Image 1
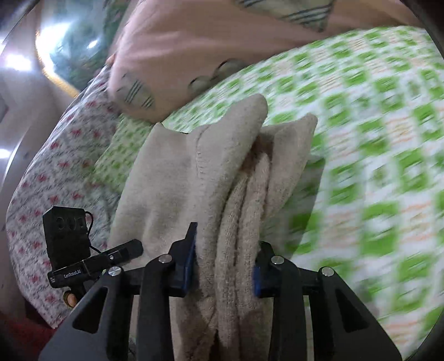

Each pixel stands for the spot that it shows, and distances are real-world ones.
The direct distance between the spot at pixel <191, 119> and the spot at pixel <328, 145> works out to 14.5 inches.
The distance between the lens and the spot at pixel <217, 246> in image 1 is 3.4 inches.
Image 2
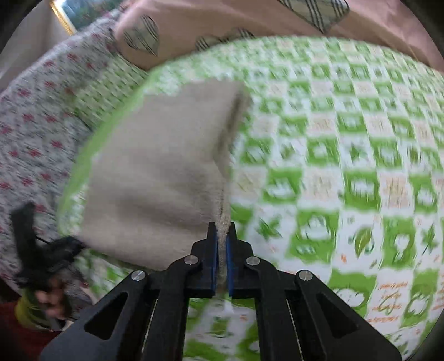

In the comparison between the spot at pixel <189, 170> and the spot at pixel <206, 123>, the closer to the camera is the spot at pixel <189, 170>.
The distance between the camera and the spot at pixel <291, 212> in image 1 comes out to 6.5 inches.
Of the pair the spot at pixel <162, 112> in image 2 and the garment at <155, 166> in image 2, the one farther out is the spot at pixel <162, 112> in image 2.
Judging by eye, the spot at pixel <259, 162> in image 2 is 7.6 inches from the camera.
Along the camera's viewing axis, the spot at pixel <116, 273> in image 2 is 6.7 inches out.
